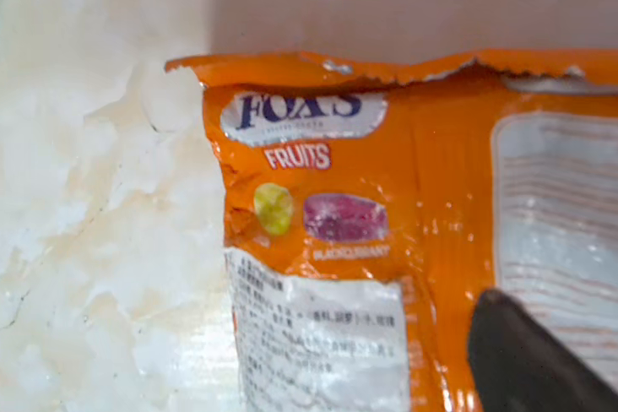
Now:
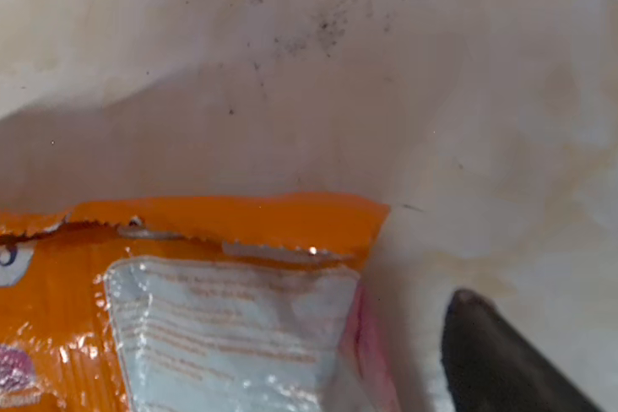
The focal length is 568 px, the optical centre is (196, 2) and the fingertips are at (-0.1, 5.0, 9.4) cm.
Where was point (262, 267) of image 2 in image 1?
out of view
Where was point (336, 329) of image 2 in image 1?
out of view
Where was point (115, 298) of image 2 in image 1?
[501, 154]
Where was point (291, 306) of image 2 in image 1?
out of view
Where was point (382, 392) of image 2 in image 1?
out of view
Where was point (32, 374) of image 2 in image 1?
[383, 227]
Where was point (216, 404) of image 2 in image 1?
out of view
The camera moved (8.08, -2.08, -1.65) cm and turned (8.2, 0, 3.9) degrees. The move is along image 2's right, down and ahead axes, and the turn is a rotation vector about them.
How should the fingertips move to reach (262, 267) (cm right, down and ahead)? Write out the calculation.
Match in image 1: out of view, so can't triangulate
Estimated depth ≈ 11.6 cm
Right of the camera ≈ 1.4 cm
Down from the camera ≈ 5.1 cm
Offset = (right, down, depth) - fingertips = (1.4, 5.1, 11.6) - (-0.1, 5.0, 9.4) = (1.5, 0.1, 2.2) cm
Would closing now pinch that exact spot? no
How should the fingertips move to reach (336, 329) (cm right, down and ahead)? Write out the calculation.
Match in image 1: out of view, so can't triangulate
Estimated depth ≈ 11.0 cm
Right of the camera ≈ 2.7 cm
Down from the camera ≈ 6.0 cm
Offset = (right, down, depth) - fingertips = (2.7, 6.0, 11.0) - (-0.1, 5.0, 9.4) = (2.8, 1.0, 1.6) cm
Would closing now pinch that exact spot? maybe
